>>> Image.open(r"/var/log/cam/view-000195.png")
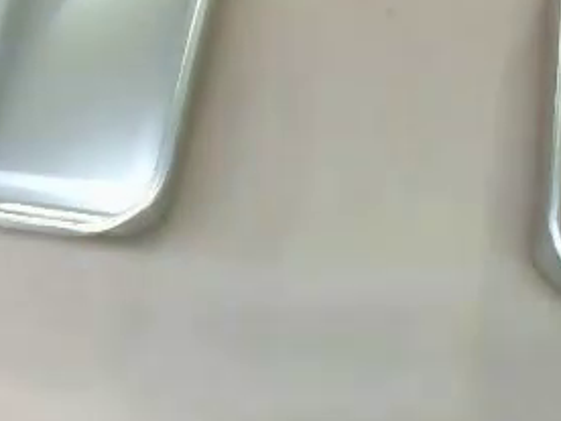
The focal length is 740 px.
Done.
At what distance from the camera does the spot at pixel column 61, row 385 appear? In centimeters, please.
30.0

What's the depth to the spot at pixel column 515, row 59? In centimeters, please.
32.0

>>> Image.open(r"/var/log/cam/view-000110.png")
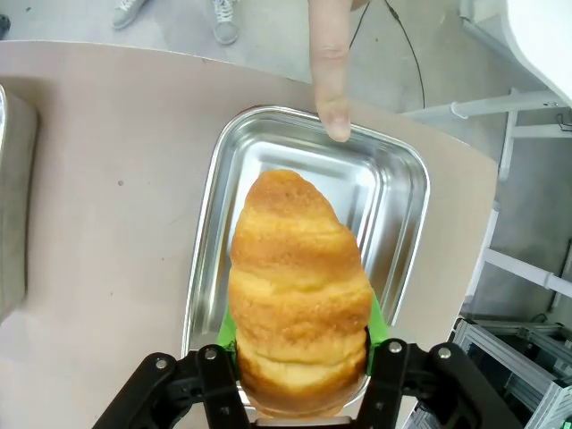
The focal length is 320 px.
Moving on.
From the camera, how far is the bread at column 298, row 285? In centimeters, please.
10.3

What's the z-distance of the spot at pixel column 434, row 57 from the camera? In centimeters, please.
113.9

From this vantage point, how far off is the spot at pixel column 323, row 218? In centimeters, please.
10.8

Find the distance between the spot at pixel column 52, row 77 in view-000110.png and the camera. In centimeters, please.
17.7

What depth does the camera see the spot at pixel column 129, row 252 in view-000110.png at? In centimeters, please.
21.1

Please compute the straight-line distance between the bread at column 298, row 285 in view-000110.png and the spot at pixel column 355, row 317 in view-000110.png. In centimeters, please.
2.3

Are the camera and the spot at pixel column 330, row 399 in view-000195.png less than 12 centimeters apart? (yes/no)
no

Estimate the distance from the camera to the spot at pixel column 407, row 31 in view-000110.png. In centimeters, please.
110.1

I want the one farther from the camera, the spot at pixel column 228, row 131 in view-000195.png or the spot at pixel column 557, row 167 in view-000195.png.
spot at pixel column 228, row 131 in view-000195.png

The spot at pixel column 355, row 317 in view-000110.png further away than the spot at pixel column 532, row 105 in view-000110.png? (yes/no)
no

